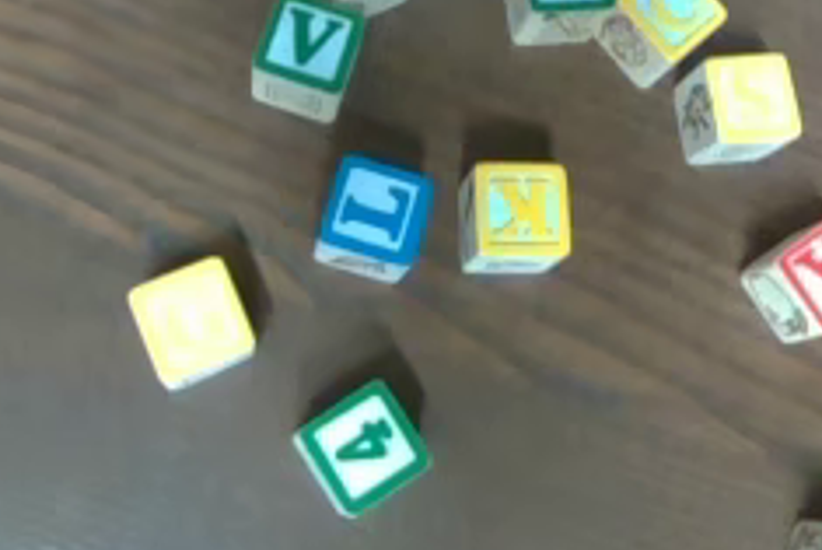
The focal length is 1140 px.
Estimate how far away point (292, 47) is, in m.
0.367
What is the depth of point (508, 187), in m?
0.364
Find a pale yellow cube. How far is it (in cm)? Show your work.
Location: (736, 110)
Endpoints: (676, 115), (794, 103)
Size in pixels = sqrt((794 - 676)^2 + (115 - 103)^2) = 119 px
Actual size: about 4.0 cm
Depth = focal length * actual size / size in pixels = 1140 * 4.0 / 119 = 38.3 cm
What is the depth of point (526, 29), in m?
0.399
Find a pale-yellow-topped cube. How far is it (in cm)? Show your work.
Location: (194, 320)
Endpoints: (173, 274), (212, 372)
Size in pixels = sqrt((212 - 173)^2 + (372 - 274)^2) = 105 px
Actual size: about 3.1 cm
Depth = focal length * actual size / size in pixels = 1140 * 3.1 / 105 = 33.7 cm
